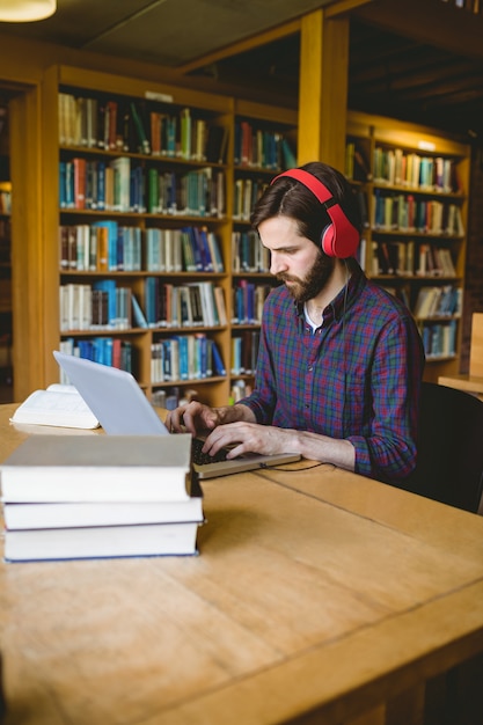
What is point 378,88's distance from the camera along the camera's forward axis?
667 centimetres

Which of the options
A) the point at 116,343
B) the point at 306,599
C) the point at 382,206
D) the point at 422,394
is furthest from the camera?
the point at 382,206

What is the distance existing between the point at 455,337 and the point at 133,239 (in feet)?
11.5

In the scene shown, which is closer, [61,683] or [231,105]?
[61,683]

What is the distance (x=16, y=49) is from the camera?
409cm

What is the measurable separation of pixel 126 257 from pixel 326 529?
3428 mm

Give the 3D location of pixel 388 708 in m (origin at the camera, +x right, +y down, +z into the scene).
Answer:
(0.20, 0.46, 0.94)

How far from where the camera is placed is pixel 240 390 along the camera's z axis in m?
5.00

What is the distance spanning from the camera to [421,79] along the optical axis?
6.14 m

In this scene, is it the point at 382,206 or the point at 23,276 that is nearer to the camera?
the point at 23,276

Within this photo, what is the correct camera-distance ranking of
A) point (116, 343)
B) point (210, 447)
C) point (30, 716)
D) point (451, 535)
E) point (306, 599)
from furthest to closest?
1. point (116, 343)
2. point (210, 447)
3. point (451, 535)
4. point (306, 599)
5. point (30, 716)

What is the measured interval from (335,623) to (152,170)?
12.9 ft

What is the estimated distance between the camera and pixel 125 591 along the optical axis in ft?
2.98

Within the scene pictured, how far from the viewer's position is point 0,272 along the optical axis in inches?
278

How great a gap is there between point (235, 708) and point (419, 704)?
409 mm

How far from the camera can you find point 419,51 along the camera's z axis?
220 inches

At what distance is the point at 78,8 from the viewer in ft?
12.6

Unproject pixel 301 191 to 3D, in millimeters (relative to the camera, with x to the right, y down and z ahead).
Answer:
(154, -438, 1790)

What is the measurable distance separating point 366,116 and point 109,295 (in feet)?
8.61

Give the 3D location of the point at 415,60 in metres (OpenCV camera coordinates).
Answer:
(1.43, -2.49, 5.76)

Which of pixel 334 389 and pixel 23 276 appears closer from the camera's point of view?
pixel 334 389

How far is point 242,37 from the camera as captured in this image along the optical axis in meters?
4.29

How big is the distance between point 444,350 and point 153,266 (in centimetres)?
313
